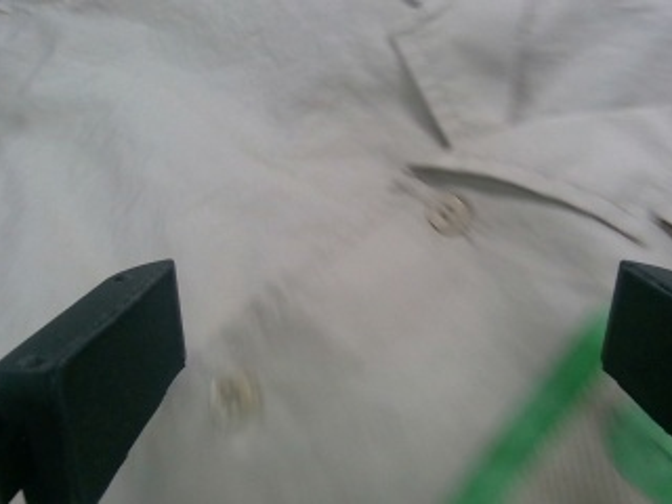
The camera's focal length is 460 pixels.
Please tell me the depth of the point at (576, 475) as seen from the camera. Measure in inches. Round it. 4
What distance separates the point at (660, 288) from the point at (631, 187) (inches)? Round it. 3
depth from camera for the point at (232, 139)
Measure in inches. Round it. 6
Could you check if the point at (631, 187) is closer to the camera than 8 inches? yes
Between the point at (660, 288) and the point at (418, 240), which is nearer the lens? point at (660, 288)
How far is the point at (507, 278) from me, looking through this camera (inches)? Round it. 5
